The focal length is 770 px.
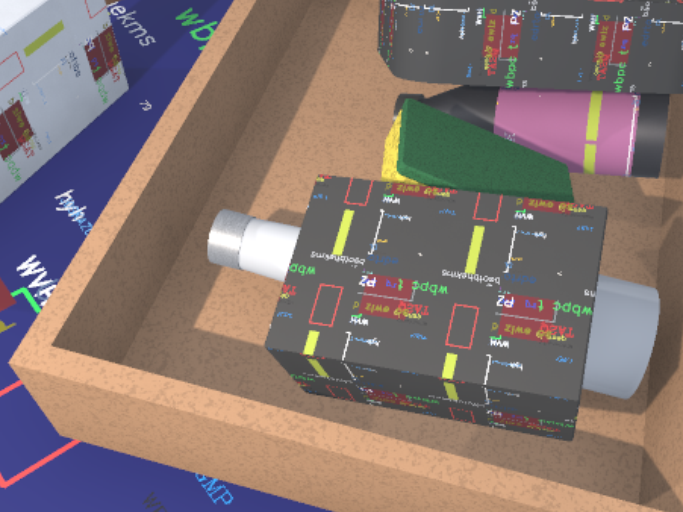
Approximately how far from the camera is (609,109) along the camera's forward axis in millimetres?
409

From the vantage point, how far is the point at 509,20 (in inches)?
14.84

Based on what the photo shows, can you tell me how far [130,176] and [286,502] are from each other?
0.178m

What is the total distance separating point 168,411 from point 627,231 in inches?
11.92

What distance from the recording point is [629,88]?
39.1cm

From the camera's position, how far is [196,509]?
1.214 ft

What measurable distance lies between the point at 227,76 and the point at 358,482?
254 mm

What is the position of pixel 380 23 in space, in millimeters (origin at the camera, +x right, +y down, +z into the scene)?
(25, -142, 481)

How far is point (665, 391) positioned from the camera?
1.229ft

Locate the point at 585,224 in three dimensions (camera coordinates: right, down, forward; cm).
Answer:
(9.7, -1.2, 30.0)

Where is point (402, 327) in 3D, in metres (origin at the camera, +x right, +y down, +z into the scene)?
(0.024, 0.028, 0.298)

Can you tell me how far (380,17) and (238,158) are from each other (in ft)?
0.408

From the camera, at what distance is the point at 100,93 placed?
0.517 meters

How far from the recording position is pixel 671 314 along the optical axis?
0.400 m

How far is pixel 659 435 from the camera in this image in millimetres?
365

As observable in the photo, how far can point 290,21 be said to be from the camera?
557mm
